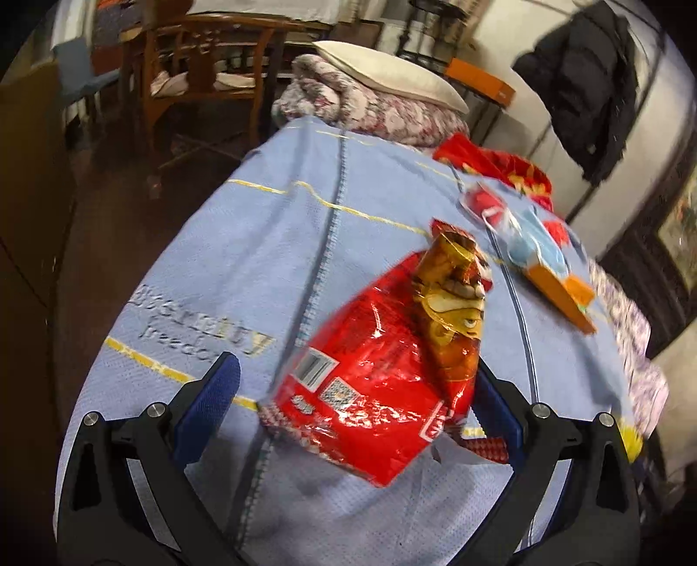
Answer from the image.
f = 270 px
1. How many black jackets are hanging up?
There is one black jacket hanging up.
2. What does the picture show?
A gripper is at a red snack bag on a bed with a light blue cover, with a folded quilt, a pillow, a wooden chair and a hanging black jacket in the background.
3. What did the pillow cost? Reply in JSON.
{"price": null, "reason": "The photo can't show what the pillow cost."}
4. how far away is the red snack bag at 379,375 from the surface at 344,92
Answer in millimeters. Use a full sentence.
Measured point to point, the surface at 344,92 and the red snack bag at 379,375 are 885mm apart.
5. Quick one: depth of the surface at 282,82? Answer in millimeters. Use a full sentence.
The depth at the surface at 282,82 is 2132mm.
